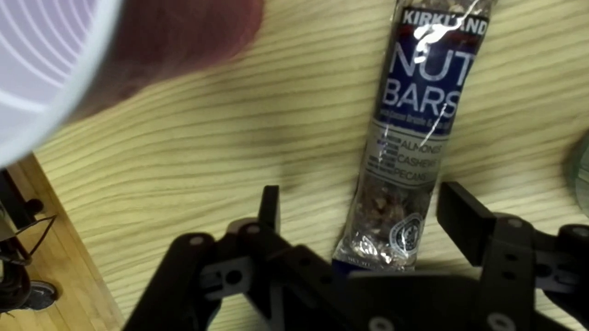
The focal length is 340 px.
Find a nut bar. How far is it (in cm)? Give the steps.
Location: (400, 151)
Opposite edges: (371, 121), (445, 144)
Apparent size = √((445 - 371)² + (144 - 121)²) = 77 px
Actual size ≈ 3.3 cm
Distance = focal length × actual size / apparent size = 340 × 3.3 / 77 = 14.6 cm
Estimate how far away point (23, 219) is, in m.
1.120
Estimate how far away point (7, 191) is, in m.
1.082
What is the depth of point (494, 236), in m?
0.105
